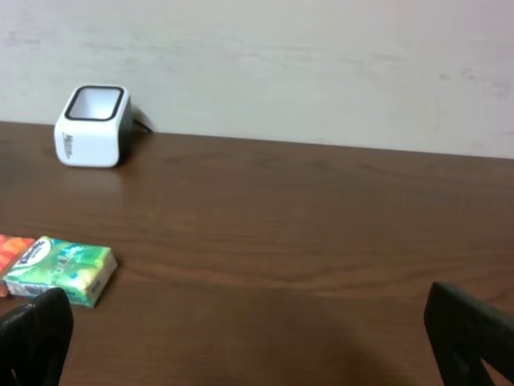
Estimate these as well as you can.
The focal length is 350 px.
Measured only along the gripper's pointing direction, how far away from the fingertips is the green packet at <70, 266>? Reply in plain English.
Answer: 16.2 cm forward.
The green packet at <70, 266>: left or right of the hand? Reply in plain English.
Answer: Easy: left.
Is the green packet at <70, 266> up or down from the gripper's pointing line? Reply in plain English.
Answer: The gripper should go down.
